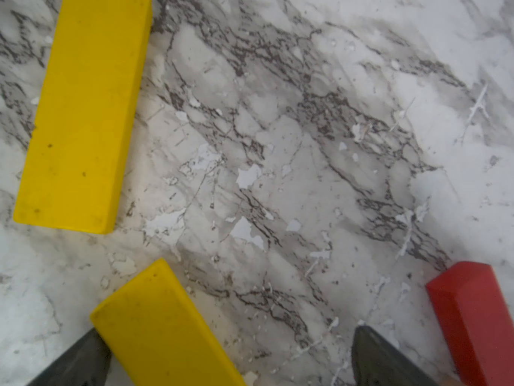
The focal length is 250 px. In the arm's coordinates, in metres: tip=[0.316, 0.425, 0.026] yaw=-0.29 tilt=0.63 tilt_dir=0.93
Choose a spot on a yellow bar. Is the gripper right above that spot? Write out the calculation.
Yellow bar: pixel (68, 196)
Going straight down, the gripper lands at: (225, 344)
Gap right in the image ~ -0.057 m
Gap up in the image ~ 0.050 m
Image right, in the arm's axes = (cos(yaw), sin(yaw)) = (cos(-0.29), sin(-0.29)) = (0.958, -0.286)
Image up, in the arm's axes = (-sin(yaw), cos(yaw)) = (0.286, 0.958)
Move = gap right * image right + gap up * image up = -0.057 * (0.958, -0.286) + 0.050 * (0.286, 0.958) = (-0.040, 0.064) m
Goal = tip + move = (0.316, 0.425) + (-0.040, 0.064) = (0.276, 0.489) m
Length of the move = sqrt((-0.040)**2 + 0.064**2) = 0.075 m
Lined up (within 0.02 m)? 0.075 >= 0.02, so no
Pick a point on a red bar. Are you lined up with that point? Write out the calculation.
Red bar: pixel (466, 296)
Going straight down, the gripper lands at: (225, 344)
Gap right in the image ~ 0.121 m
Gap up in the image ~ 0.010 m
Image right, in the arm's axes = (cos(yaw), sin(yaw)) = (cos(-0.29), sin(-0.29)) = (0.958, -0.286)
Image up, in the arm's axes = (-sin(yaw), cos(yaw)) = (0.286, 0.958)
Move = gap right * image right + gap up * image up = 0.121 * (0.958, -0.286) + 0.010 * (0.286, 0.958) = (0.119, -0.025) m
Goal = tip + move = (0.316, 0.425) + (0.119, -0.025) = (0.435, 0.400) m
Length of the move = sqrt(0.119**2 + (-0.025)**2) = 0.122 m
Lined up (within 0.02 m)? 0.122 >= 0.02, so no
